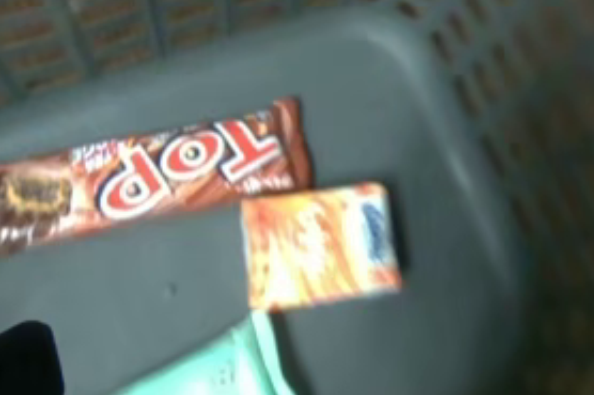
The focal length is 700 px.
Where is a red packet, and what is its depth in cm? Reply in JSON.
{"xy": [317, 233], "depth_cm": 34.9}
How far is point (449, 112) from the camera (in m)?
0.400
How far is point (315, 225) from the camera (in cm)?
35.0
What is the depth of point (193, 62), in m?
0.379
